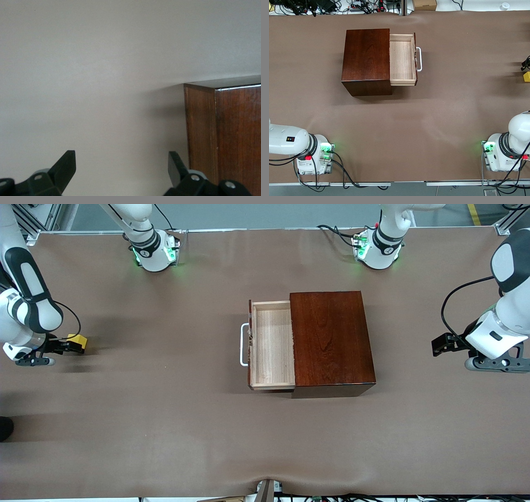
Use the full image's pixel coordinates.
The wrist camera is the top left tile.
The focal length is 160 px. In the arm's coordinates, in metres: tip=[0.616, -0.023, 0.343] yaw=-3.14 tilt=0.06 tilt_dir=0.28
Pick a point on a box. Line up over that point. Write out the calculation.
Box: pixel (222, 130)
Going straight down, the gripper lands at: (135, 107)
Gap right in the picture ≈ 0.170 m
Gap up in the picture ≈ -0.011 m
Picture right, in the arm's axes = (cos(yaw), sin(yaw)) = (cos(-3.14), sin(-3.14)) = (-1.000, -0.002)
Picture up, in the arm's axes = (-sin(yaw), cos(yaw)) = (0.002, -1.000)
Move = gap right × picture right + gap up × picture up = 0.170 × (-1.000, -0.002) + (-0.011) × (0.002, -1.000) = (-0.170, 0.011) m
Goal = tip + move = (0.616, -0.023) + (-0.170, 0.011) = (0.446, -0.012) m
Length of the move = √((-0.170)² + 0.011²) = 0.170 m
Lined up before moving (within 0.02 m)? 0.170 ≥ 0.02, so no
